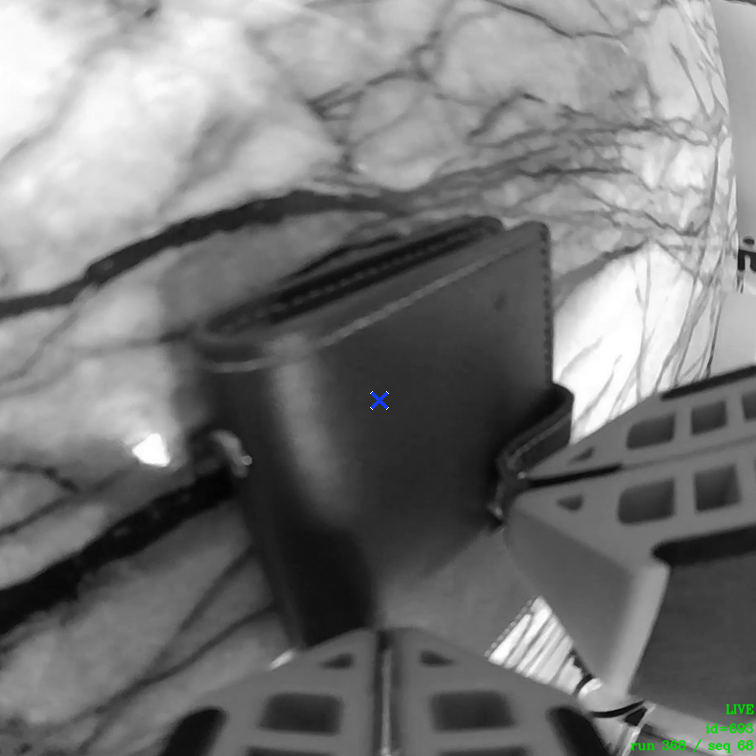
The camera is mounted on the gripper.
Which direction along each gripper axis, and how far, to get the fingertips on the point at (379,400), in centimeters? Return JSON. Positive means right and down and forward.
{"right_cm": 0.4, "down_cm": -4.5, "forward_cm": 0.6}
